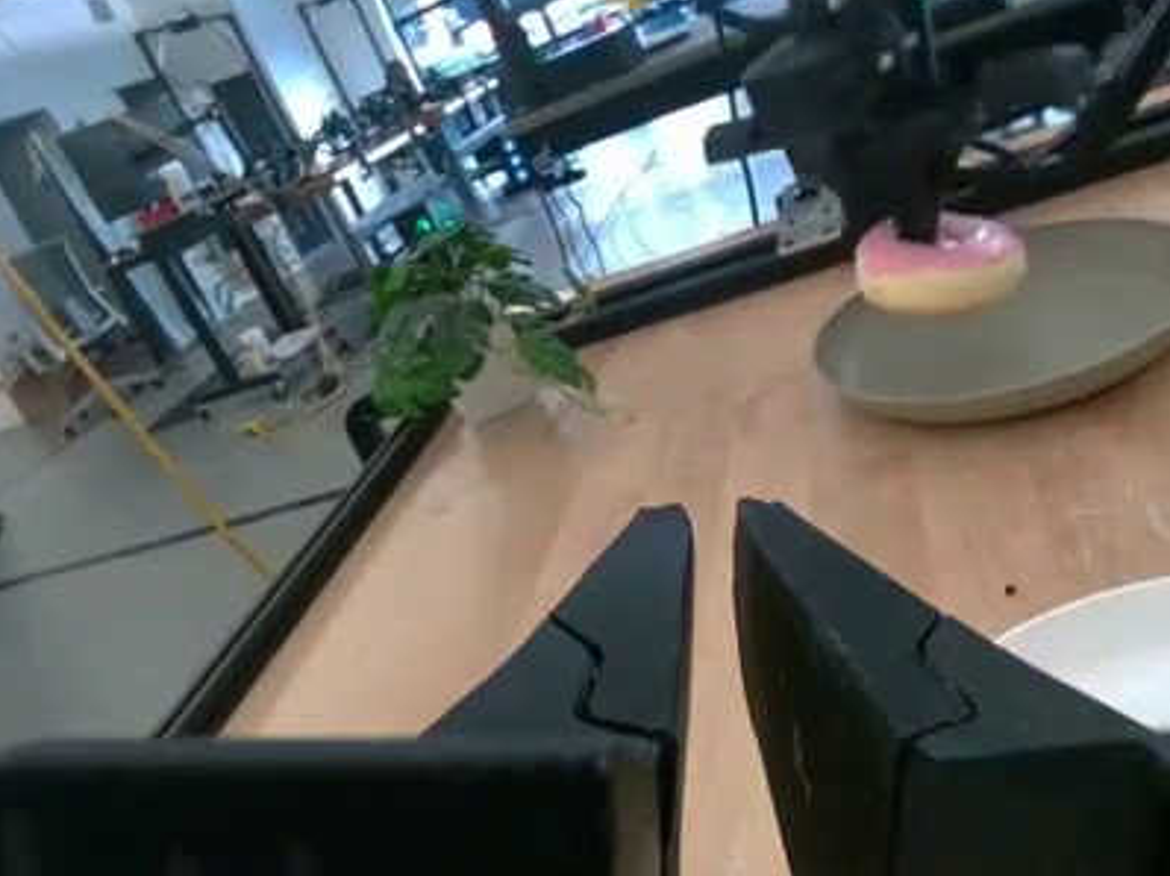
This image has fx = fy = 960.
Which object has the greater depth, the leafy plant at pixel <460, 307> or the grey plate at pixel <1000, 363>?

leafy plant

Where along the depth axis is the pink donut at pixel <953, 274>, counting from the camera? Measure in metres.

0.448

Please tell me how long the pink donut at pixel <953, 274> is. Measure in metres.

0.077

